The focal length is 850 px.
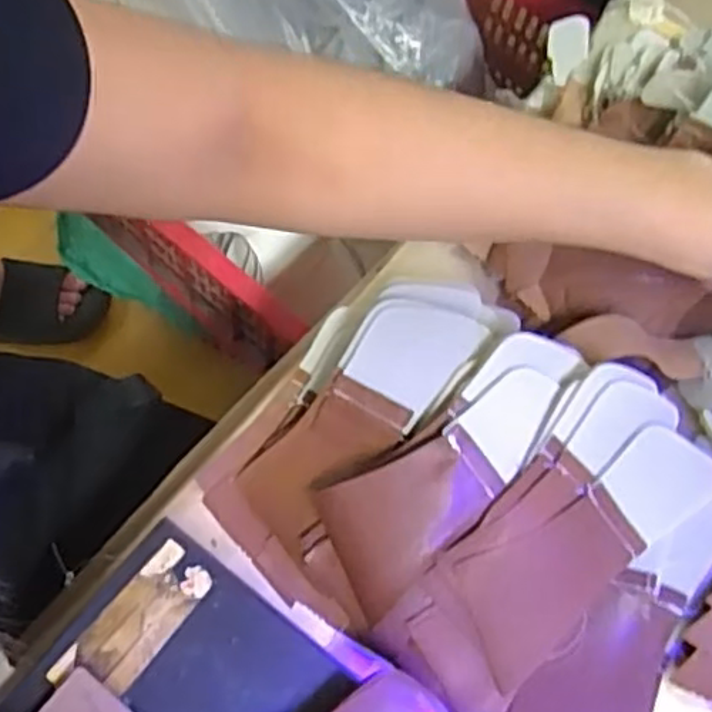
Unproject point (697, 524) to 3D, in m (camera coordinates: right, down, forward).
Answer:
(0.163, 0.081, 0.416)

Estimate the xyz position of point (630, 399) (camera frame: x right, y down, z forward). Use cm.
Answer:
(13.1, 2.1, 41.4)

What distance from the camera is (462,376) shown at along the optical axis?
0.411 metres

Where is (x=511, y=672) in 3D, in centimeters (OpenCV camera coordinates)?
(7.3, 14.9, 40.0)

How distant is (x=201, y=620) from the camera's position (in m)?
0.388

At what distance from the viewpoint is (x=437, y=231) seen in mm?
371

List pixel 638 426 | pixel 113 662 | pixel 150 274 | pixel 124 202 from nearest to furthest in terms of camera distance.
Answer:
pixel 124 202 → pixel 113 662 → pixel 638 426 → pixel 150 274

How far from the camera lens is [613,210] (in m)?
0.348

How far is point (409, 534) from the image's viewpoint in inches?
15.18

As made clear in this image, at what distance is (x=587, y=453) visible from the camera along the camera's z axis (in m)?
0.404

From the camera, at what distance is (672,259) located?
36.0 cm

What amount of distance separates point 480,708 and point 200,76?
30.4 centimetres

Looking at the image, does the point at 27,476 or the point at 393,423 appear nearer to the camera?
the point at 393,423

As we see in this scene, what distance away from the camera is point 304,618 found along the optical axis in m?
0.414

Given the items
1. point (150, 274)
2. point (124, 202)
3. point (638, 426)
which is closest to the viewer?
point (124, 202)

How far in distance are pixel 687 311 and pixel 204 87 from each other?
289 millimetres

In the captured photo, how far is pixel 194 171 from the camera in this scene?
0.323 metres

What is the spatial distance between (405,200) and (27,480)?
26.6 cm

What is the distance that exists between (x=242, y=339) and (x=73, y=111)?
22.55 inches

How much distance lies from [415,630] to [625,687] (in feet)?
0.323

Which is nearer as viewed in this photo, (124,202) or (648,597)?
(124,202)

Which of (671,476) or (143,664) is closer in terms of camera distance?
(143,664)

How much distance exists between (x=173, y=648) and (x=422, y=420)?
0.511 feet
